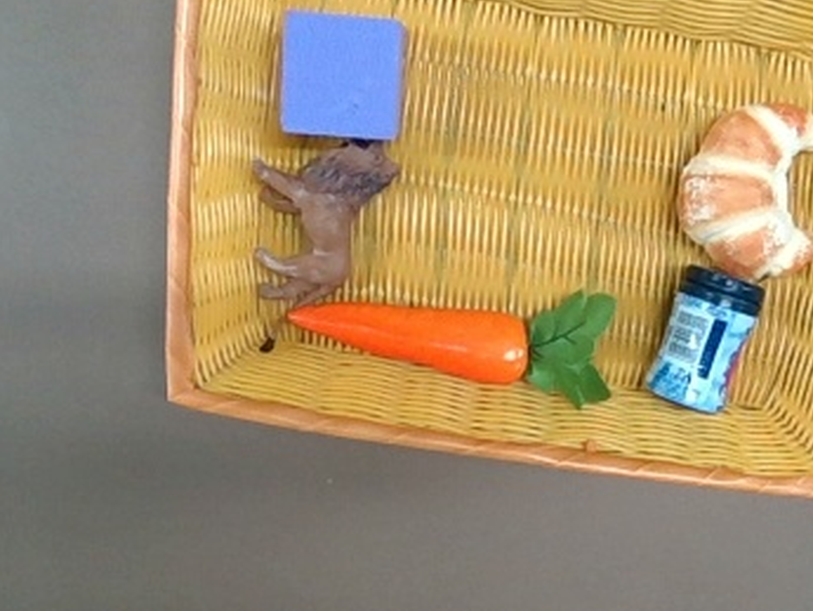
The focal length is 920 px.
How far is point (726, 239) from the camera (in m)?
0.506
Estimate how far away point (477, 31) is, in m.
0.525
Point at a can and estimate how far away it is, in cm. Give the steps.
Pixel: (717, 307)
Endpoints: (684, 403), (728, 273)
Apparent size = √((728 − 684)² + (403 − 273)²) = 137 px
Actual size ≈ 7.7 cm
Depth = focal length × actual size / apparent size = 920 × 7.7 / 137 = 51.7 cm
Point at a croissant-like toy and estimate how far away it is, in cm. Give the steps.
Pixel: (731, 201)
Endpoints: (749, 107), (752, 279)
Apparent size = √((752 − 749)² + (279 − 107)²) = 172 px
Actual size ≈ 9.5 cm
Depth = focal length × actual size / apparent size = 920 × 9.5 / 172 = 50.8 cm
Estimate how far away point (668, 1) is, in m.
0.497
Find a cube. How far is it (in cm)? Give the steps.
Pixel: (345, 60)
Endpoints: (337, 137), (346, 15)
Apparent size = √((346 − 337)² + (137 − 15)²) = 122 px
Actual size ≈ 6.1 cm
Depth = focal length × actual size / apparent size = 920 × 6.1 / 122 = 46.0 cm
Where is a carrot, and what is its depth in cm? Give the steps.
Pixel: (486, 345)
Endpoints: (308, 332), (593, 348)
Apparent size = √((593 − 308)² + (348 − 332)²) = 285 px
Actual size ≈ 16.8 cm
Depth = focal length × actual size / apparent size = 920 × 16.8 / 285 = 54.2 cm
